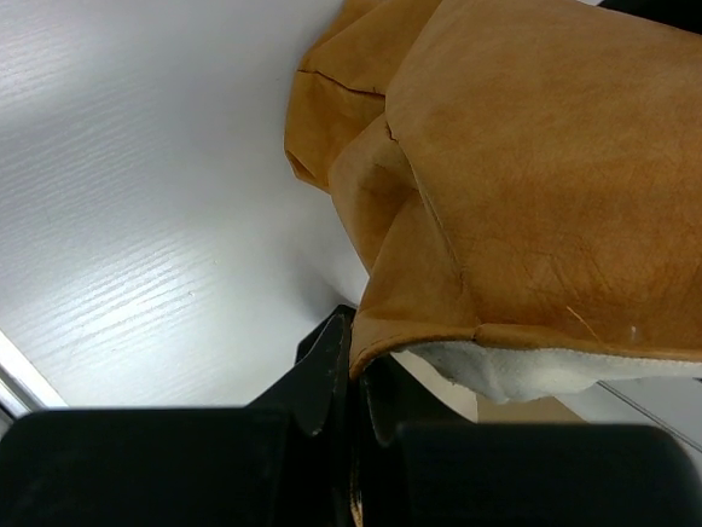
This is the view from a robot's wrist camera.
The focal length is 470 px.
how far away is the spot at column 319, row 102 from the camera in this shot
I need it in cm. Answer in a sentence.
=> Measured from the camera, the spot at column 319, row 102 is 25.0 centimeters away.
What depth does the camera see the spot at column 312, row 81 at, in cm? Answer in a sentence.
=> From the viewpoint of this photo, the spot at column 312, row 81 is 24.8 centimeters away.
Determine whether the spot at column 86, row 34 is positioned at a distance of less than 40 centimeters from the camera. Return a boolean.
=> true
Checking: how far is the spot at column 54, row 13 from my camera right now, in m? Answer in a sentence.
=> Along the camera's viewing axis, the spot at column 54, row 13 is 0.209 meters out.
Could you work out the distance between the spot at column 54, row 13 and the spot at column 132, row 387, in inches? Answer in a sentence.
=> A string stretched from the spot at column 54, row 13 to the spot at column 132, row 387 would measure 8.7 inches.
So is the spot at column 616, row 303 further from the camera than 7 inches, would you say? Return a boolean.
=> false
